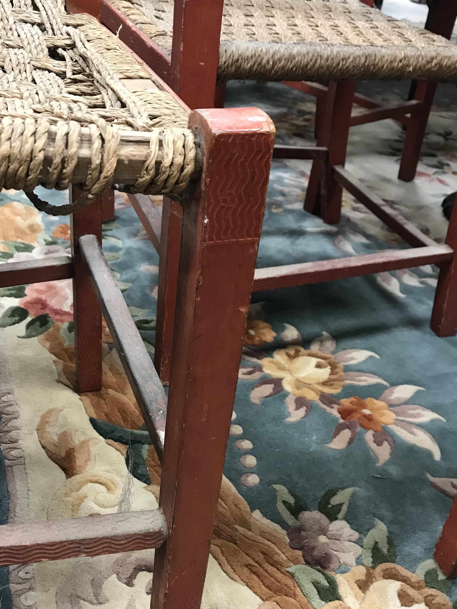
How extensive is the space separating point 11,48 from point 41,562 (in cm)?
49

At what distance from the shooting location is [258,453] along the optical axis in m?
0.87

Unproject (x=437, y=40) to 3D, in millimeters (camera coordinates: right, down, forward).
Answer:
(292, -368, 990)

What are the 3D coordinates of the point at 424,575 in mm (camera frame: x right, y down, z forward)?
(213, 295, 737)

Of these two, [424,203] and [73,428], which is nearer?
[73,428]

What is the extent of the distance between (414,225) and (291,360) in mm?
415

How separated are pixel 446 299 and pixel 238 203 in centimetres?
81

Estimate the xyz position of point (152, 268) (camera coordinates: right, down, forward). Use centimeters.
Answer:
(-14, -6, 124)

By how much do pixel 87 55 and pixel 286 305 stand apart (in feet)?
2.28

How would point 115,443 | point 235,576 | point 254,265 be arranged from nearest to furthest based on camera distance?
point 254,265, point 235,576, point 115,443

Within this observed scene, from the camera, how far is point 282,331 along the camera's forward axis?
1132 mm

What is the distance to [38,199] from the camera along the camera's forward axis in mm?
548

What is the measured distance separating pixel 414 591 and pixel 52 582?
14.9 inches

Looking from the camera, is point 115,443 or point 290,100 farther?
point 290,100

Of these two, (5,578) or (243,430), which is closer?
(5,578)

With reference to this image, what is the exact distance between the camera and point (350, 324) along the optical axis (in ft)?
3.84

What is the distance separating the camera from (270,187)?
63.8 inches

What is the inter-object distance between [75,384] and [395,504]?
1.48ft

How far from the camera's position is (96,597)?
0.67m

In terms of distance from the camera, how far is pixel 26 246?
125 centimetres

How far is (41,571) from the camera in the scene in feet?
2.26

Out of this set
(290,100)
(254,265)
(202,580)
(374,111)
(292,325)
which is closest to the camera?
(254,265)

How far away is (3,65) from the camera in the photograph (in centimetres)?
55
